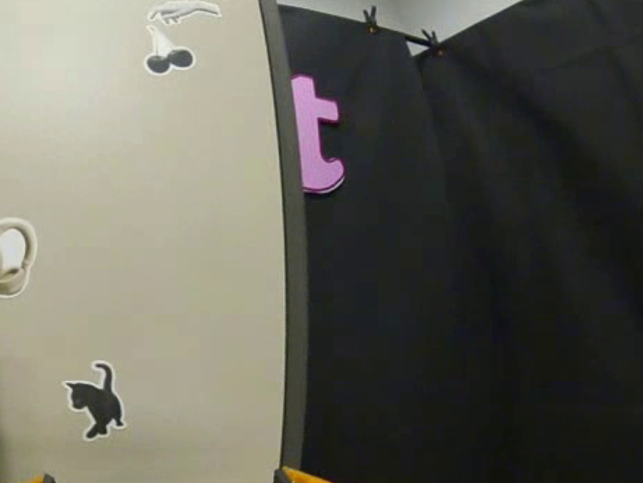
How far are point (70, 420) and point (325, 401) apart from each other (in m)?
0.65

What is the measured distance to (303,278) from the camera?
326mm

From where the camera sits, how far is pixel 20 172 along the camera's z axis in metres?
0.23

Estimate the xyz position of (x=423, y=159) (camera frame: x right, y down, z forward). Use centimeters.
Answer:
(25.3, -21.5, 103.3)

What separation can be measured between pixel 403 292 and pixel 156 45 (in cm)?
75.9

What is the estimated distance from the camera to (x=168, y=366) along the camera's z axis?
26.5 cm

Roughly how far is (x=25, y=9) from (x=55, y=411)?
34.4cm

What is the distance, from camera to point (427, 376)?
92.6 centimetres

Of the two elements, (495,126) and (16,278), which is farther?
(495,126)

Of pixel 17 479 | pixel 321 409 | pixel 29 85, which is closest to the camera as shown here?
pixel 17 479

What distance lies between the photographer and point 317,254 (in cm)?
86.3

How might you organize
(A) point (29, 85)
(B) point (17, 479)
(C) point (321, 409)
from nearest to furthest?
(B) point (17, 479) < (A) point (29, 85) < (C) point (321, 409)

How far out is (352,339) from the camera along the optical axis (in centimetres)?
86.1

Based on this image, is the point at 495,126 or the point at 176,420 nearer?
the point at 176,420

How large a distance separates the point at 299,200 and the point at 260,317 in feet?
0.34

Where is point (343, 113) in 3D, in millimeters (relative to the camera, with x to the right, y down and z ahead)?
(65, -317, 963)

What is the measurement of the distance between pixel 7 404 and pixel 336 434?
28.47 inches

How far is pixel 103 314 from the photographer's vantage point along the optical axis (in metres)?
0.25

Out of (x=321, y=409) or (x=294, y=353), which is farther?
(x=321, y=409)

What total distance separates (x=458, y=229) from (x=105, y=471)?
956 millimetres

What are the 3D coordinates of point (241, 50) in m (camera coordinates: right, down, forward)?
(-0.052, -0.176, 0.331)

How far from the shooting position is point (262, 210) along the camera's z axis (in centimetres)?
31.6

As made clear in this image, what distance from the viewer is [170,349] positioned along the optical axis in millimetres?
267
